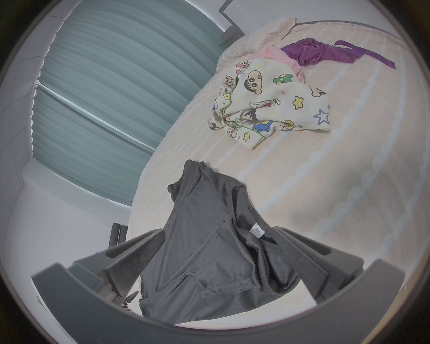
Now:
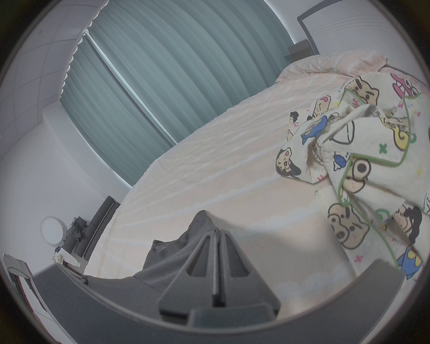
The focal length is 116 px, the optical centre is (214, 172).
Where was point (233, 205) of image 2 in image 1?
[199, 151]
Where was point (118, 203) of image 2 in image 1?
[125, 225]
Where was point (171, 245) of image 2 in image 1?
[178, 181]
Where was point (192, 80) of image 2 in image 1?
[149, 93]
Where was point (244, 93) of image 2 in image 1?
[196, 88]
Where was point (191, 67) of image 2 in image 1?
[145, 82]
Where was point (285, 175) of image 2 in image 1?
[214, 129]
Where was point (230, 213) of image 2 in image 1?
[198, 155]
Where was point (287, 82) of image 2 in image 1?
[222, 71]
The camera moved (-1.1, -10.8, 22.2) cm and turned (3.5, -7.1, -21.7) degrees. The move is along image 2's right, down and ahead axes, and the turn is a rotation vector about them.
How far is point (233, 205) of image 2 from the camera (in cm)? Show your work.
In image 1: (199, 151)
Lens distortion: small
Corrected for the turn = (199, 151) rotated by (-3.5, 7.1, 21.7) degrees = (221, 157)
Disparity in y = 157 - 205 = -48 px
Pixels from centre = 157 - 172 = -15 px
Depth = (focal length × move down - pixels from centre × move ahead) / disparity = (116 × (-10.8) - (-15) × 22.2) / (-48) = (-1252.8 - (-333)) / (-48) = -919.8 / (-48) = 19.2 cm
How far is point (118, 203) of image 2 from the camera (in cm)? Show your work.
In image 1: (125, 225)
Lens distortion: too large to triangulate
Depth ≈ 176.1 cm
